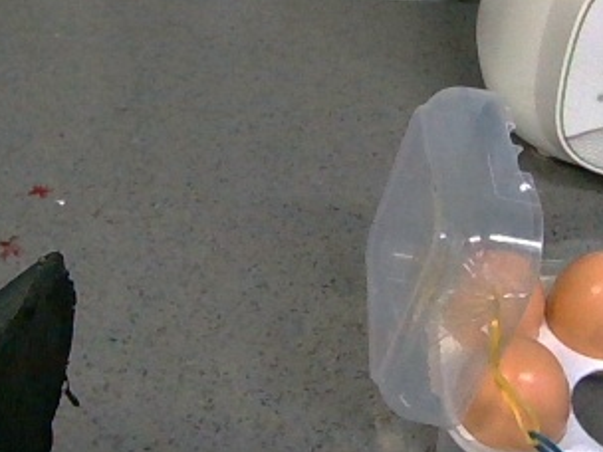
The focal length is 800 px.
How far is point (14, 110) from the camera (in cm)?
51.7
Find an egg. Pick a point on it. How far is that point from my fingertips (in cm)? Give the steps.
Where the fingertips would meet: pixel (393, 284), depth ≈ 10.2 cm
Egg: pixel (600, 294), depth ≈ 32.2 cm
Forward = object depth − fingertip depth = 32.2 − 10.2 = 22.0 cm
Right of the fingertips ≈ 10.3 cm
Down from the fingertips ≈ 5.1 cm
Distance = √(forward² + right² + down²) = √(22.0² + 10.3² + 5.1²) = 24.8 cm
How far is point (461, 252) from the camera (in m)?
0.230
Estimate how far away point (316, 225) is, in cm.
43.5
